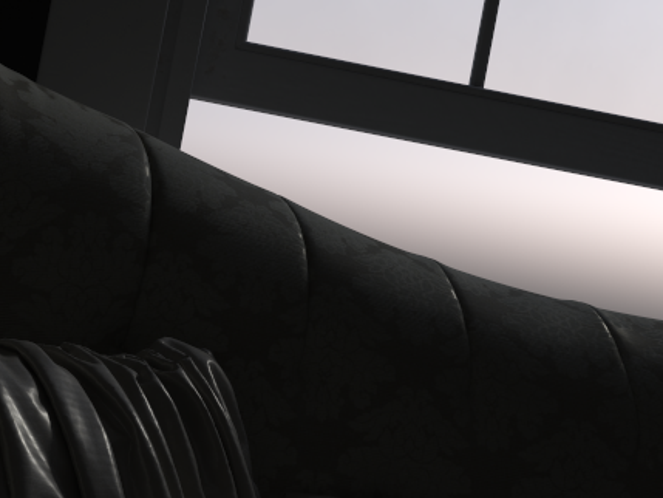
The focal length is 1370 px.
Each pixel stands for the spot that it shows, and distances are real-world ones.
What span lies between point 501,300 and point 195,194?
0.42 m

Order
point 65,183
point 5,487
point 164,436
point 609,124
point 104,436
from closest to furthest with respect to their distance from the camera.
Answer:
point 5,487, point 104,436, point 164,436, point 65,183, point 609,124

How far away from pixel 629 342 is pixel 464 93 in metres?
0.65

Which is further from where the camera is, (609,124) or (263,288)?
(609,124)

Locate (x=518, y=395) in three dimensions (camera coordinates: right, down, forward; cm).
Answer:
(22, 17, 165)

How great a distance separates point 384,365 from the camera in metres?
1.61

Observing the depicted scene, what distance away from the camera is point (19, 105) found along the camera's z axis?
1.53 m

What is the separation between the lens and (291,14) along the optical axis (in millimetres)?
2258

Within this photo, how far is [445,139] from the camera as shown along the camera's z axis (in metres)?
2.27

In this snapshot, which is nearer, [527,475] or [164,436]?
[164,436]

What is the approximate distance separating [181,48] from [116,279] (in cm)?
73

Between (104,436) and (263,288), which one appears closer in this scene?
(104,436)

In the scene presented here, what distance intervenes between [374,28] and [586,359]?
786 millimetres

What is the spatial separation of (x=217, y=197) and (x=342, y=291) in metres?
0.19

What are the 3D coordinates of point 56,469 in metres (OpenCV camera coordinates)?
(-0.24, 0.19, 1.18)

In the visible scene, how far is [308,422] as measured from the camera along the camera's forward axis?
1.56m

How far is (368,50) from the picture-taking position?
2281 millimetres

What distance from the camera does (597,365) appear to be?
172cm

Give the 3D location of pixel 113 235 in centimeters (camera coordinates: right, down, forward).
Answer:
(-24, -1, 152)

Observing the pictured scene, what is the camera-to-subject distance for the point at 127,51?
6.89 ft

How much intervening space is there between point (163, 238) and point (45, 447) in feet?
1.39

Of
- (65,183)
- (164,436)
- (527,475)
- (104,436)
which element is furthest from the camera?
(527,475)

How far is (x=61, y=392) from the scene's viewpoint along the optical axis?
1.23m
